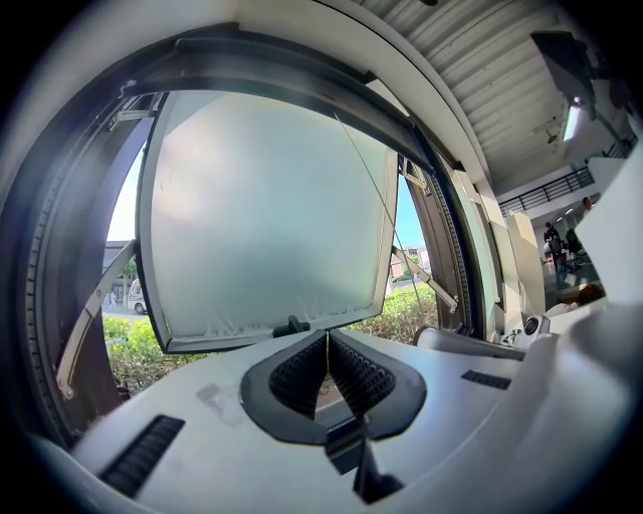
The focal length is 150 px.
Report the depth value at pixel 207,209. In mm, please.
310 millimeters
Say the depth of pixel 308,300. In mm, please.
486 millimeters
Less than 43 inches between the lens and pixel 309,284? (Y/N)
Y
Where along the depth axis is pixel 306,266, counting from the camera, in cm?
46.7 centimeters
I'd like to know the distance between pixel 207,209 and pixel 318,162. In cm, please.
34.4 centimeters
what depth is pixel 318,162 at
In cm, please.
42.8 centimeters
